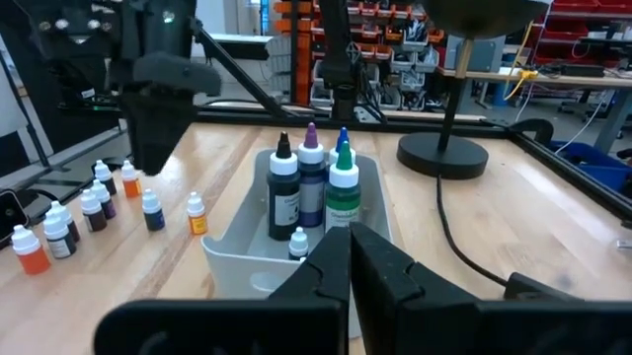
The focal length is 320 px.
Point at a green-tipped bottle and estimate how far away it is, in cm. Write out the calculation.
Position in the image: (343, 185)
Edges: (326, 186), (358, 186)
Apparent span = 358 − 326 = 32 px
Physical span ≈ 3.0 cm
Depth = focal length × physical span / apparent span = 320 × 3.0 / 32 = 30.0 cm
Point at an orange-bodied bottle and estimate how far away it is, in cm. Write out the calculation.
Position in the image: (27, 246)
Edges: (17, 226), (40, 273)
Apparent span = √((40 − 17)² + (273 − 226)²) = 52 px
Physical span ≈ 4.9 cm
Depth = focal length × physical span / apparent span = 320 × 4.9 / 52 = 30.2 cm
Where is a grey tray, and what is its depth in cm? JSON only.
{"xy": [251, 266], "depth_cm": 21.3}
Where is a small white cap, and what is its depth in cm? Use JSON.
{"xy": [299, 247], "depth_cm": 29.2}
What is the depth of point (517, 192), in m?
0.479
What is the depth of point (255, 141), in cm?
62.2
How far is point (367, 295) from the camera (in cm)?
7.9
